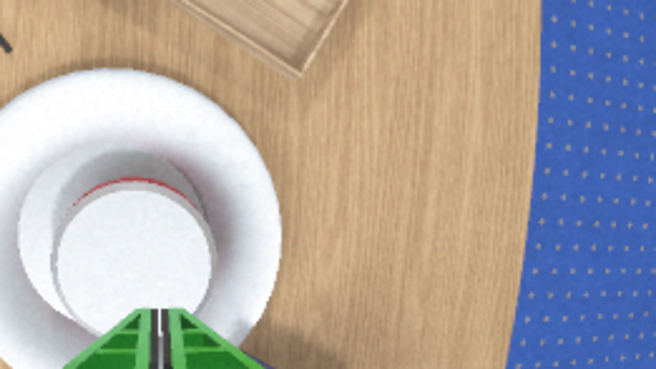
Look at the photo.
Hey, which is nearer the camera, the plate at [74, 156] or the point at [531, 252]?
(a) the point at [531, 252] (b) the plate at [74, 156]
(b) the plate at [74, 156]

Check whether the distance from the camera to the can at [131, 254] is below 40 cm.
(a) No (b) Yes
(b) Yes

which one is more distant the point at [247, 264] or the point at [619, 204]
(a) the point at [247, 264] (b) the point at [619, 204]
(b) the point at [619, 204]

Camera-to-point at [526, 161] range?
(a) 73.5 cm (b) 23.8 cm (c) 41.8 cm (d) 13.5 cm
(c) 41.8 cm

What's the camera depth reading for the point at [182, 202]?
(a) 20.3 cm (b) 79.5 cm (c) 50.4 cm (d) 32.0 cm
(d) 32.0 cm

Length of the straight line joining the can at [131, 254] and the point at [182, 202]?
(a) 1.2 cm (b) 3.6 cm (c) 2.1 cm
(b) 3.6 cm

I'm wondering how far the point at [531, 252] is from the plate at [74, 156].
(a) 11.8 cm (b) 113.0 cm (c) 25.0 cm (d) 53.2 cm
(b) 113.0 cm

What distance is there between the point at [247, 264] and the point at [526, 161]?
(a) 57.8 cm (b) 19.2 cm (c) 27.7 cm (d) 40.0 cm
(b) 19.2 cm

